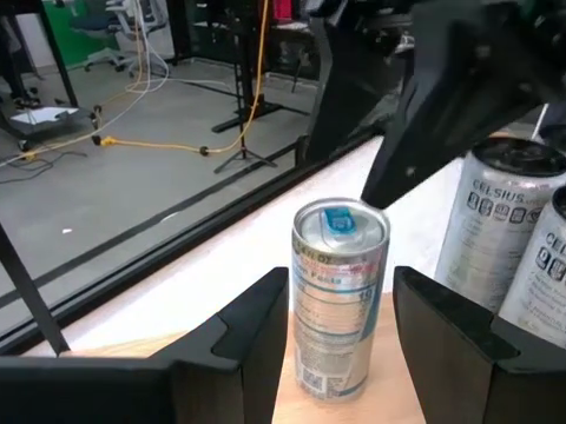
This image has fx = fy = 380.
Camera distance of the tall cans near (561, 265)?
Roughly 6.5 inches

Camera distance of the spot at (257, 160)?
Roughly 98.3 inches

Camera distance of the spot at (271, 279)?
Roughly 3.7 inches

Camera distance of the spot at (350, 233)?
Roughly 5.0 inches

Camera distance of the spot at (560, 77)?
Roughly 5.0 inches

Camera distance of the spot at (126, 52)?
Roughly 164.8 inches

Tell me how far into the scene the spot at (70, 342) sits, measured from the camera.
Roughly 14.0 inches

